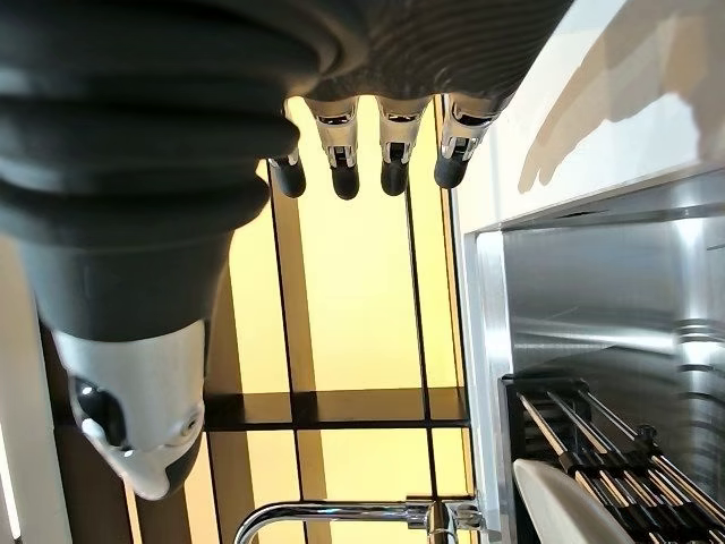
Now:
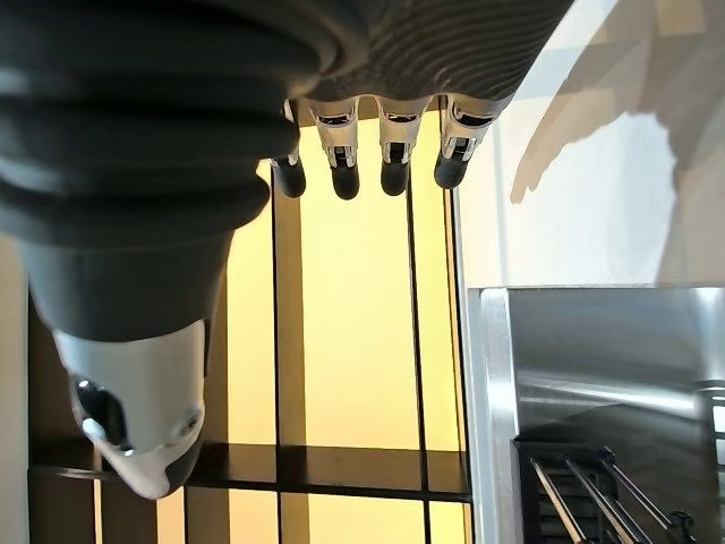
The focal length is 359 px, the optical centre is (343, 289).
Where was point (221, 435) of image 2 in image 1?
[235, 387]
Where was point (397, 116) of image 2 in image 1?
on the gripper
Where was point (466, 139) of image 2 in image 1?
on the gripper
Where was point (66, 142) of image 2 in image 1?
on the gripper
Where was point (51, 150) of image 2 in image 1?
on the gripper
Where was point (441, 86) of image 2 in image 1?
on the gripper
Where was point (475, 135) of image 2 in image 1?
on the gripper
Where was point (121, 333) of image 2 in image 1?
on the gripper
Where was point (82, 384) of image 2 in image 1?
on the gripper
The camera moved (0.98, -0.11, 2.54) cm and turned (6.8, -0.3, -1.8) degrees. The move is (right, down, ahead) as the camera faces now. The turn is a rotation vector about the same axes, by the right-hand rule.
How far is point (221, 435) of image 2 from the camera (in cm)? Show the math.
Same point in image 1: (235, 387)
Lens distortion: small
Corrected for the turn = (235, 387) rotated by (-6.8, 0.3, 1.8) degrees = (229, 431)
Shift in x = 229 - 221 = 8 px, too small to triangulate
Estimated depth ≈ 69.7 cm
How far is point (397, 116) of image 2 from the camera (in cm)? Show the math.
Same point in image 1: it moves with the camera, so can't triangulate
Estimated depth ≈ 11.6 cm
